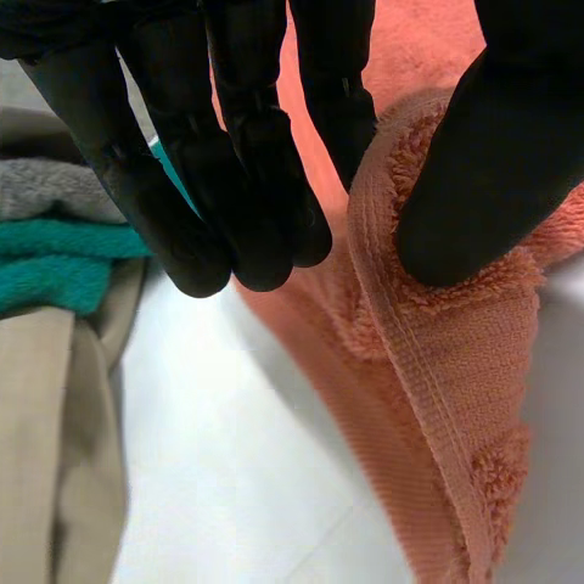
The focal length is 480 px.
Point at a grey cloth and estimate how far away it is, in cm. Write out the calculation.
Position in the image: (1, 163)
Opposite edges: (24, 108), (24, 218)
Apparent size = 218 - 108 = 110 px
Real size ≈ 5.3 cm
Distance = focal length * real size / apparent size = 480 * 5.3 / 110 = 23.1 cm
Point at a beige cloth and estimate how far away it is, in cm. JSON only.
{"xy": [26, 498], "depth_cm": 18.3}
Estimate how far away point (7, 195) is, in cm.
23.3
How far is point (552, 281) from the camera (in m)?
0.148
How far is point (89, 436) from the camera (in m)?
0.215
